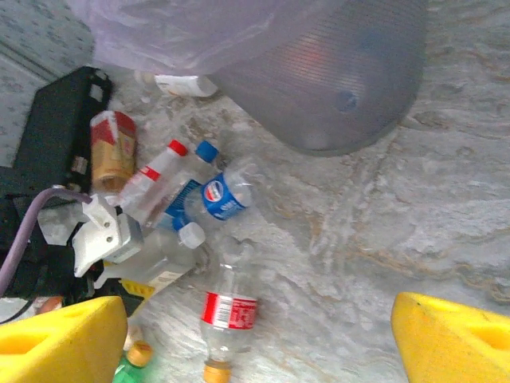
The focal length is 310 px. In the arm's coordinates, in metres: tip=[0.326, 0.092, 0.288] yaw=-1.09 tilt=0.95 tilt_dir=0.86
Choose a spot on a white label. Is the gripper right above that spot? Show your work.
White label: at (165, 278)
Spot straight below the gripper: (383, 321)
Error right in the image ~ -0.267 m
Error up in the image ~ 0.061 m
Image right, in the arm's axes = (cos(yaw), sin(yaw)) = (cos(-1.09), sin(-1.09)) = (0.462, -0.887)
Image up, in the arm's axes = (-sin(yaw), cos(yaw)) = (0.887, 0.462)
Move = error right * image right + error up * image up = -0.267 * (0.462, -0.887) + 0.061 * (0.887, 0.462) = (-0.069, 0.265) m
Target = tip + move = (0.326, 0.092) + (-0.069, 0.265) = (0.257, 0.357) m
Length of the move = sqrt((-0.069)**2 + 0.265**2) = 0.274 m
Lined up (within 0.02 m)? 0.274 >= 0.02, so no
